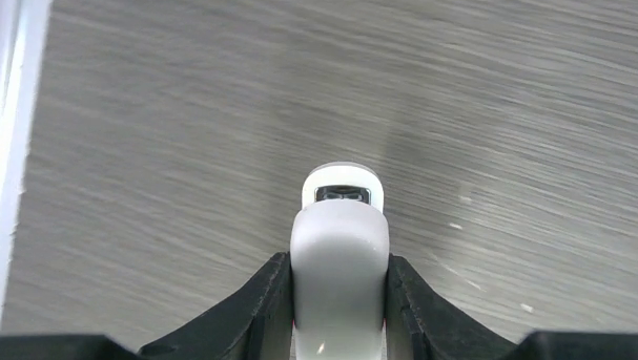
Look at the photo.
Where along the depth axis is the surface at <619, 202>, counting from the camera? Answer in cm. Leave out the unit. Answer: 20.7
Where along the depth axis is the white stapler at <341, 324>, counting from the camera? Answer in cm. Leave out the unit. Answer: 13.6
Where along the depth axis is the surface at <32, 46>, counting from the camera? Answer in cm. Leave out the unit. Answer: 26.6
